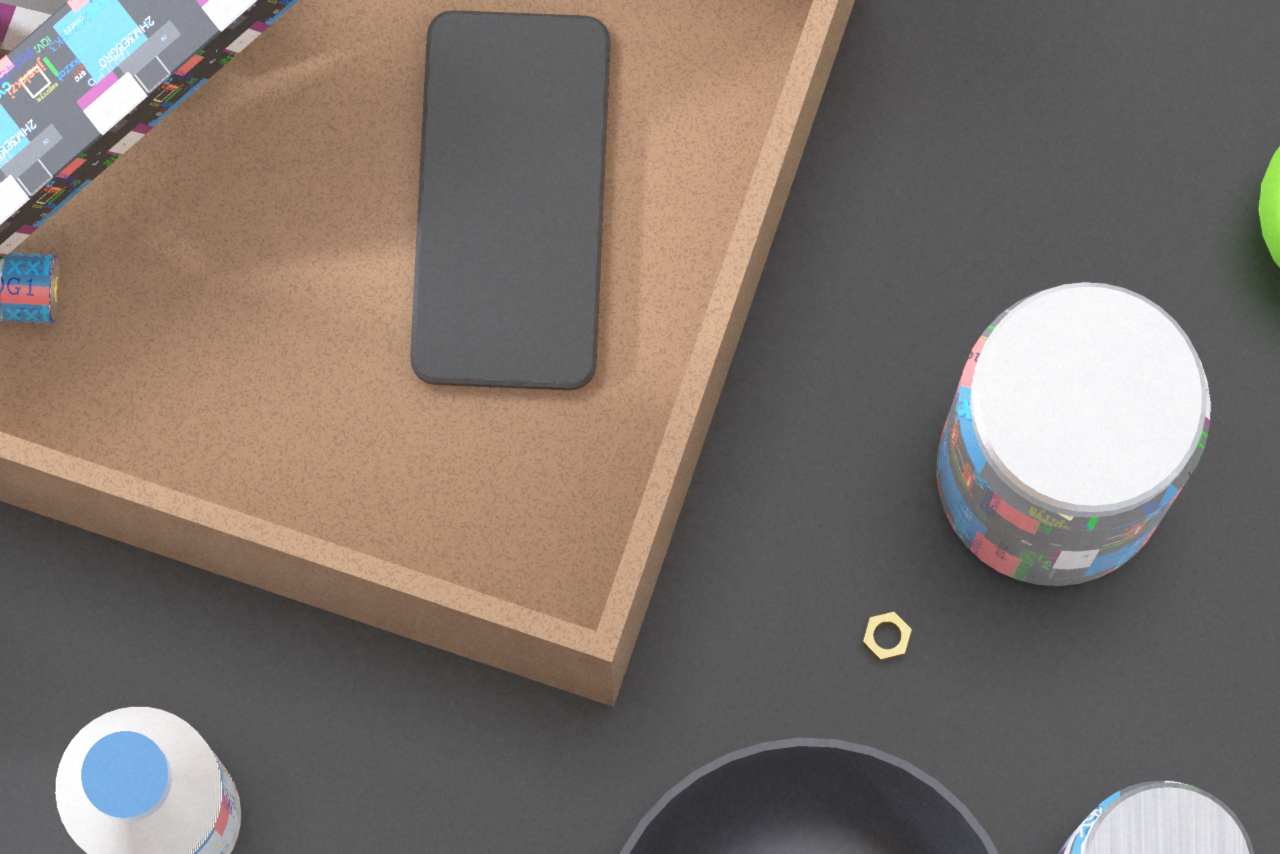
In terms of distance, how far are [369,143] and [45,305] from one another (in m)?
0.139

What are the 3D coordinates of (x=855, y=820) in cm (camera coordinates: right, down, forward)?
(7.9, 14.5, 168.8)

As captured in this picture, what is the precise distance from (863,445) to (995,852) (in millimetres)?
176

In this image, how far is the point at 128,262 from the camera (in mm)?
1742

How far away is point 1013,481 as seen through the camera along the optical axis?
1.580 meters

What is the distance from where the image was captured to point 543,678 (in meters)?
1.701

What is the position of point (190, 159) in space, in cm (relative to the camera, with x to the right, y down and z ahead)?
(-17.1, -10.2, 175.0)

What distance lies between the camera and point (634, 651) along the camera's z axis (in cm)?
171.7

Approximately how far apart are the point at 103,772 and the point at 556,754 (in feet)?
0.670

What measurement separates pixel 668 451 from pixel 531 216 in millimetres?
163

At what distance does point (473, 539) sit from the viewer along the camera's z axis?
5.650ft

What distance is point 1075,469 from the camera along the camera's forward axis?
1579mm

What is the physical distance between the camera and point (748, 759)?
1.654m

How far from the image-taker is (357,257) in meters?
1.743
